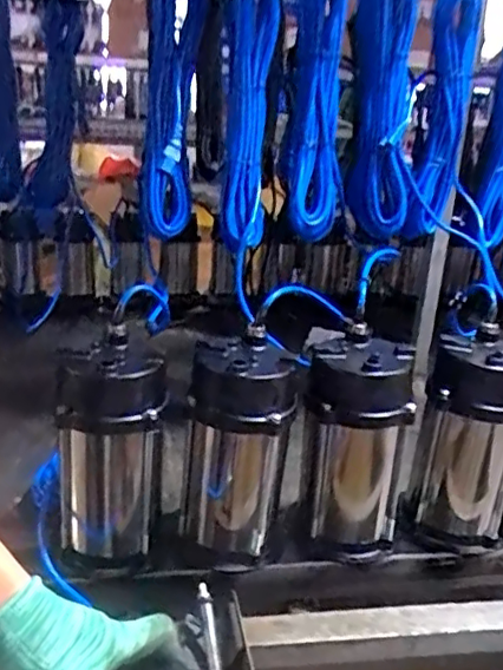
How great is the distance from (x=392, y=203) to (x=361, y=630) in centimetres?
60.2

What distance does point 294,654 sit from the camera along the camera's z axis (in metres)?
0.697

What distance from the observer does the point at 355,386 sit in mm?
740

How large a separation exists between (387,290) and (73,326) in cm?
82.1

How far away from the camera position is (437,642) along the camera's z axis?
2.353ft

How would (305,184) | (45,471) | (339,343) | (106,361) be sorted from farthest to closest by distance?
(305,184) > (45,471) > (339,343) > (106,361)

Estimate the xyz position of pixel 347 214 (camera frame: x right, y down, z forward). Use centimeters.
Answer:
(16.5, -20.7, 118.8)

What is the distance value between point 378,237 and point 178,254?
71.8cm

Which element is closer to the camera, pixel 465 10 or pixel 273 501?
pixel 273 501

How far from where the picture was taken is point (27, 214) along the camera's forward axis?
5.041 feet

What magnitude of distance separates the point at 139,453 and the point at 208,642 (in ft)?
0.704

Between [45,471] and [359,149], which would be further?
[359,149]

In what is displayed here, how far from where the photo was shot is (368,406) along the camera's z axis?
2.376 feet

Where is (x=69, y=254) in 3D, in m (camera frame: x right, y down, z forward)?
(-0.414, -0.183, 1.534)

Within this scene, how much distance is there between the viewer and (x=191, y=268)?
170.3 cm

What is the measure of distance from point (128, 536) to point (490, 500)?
0.484 metres

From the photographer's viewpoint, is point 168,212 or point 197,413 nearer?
point 197,413

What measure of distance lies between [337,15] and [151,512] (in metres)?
0.647

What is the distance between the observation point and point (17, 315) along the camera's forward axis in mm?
1569

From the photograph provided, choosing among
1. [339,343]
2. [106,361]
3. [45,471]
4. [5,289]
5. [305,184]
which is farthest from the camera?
[5,289]

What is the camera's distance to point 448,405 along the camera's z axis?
79.9 centimetres

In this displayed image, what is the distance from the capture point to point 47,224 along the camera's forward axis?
1.535 meters

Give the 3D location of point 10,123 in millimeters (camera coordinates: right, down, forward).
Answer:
(-430, -376, 1211)
